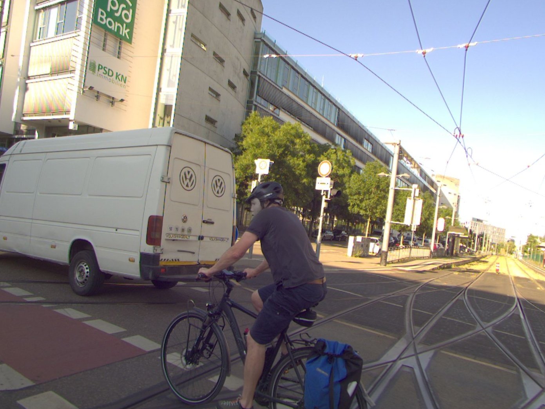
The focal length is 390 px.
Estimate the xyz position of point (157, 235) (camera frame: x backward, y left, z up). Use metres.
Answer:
(-5.14, 1.54, -0.41)

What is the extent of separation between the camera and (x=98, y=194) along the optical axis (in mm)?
5942

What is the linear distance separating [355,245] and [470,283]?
9.82 metres

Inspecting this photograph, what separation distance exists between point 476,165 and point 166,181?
59.0 ft

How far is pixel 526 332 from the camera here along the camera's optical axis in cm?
799

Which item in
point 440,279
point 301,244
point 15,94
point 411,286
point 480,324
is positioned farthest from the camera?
point 15,94

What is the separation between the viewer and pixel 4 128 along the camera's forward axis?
3844cm

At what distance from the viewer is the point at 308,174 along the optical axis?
39617 mm

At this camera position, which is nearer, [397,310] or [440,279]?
[397,310]

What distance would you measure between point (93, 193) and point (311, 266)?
4.70 m

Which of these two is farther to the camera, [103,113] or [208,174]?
[103,113]

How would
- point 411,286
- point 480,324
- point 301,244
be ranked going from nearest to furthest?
point 301,244
point 480,324
point 411,286

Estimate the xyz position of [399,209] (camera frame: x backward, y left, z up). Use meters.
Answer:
(-42.20, -13.82, -0.57)

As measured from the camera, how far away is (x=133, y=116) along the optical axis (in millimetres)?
34084

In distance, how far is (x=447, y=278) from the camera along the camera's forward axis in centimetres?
1915

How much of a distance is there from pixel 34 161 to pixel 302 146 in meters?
29.1

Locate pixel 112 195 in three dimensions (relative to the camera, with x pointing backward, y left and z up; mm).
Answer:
(-5752, 2379, 122)

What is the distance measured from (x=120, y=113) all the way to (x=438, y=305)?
99.4 ft

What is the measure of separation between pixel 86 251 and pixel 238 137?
30561 mm

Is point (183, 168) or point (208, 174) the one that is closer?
point (183, 168)

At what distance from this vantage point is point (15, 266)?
790 cm

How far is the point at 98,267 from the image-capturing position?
569 cm

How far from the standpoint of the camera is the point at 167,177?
5256 millimetres
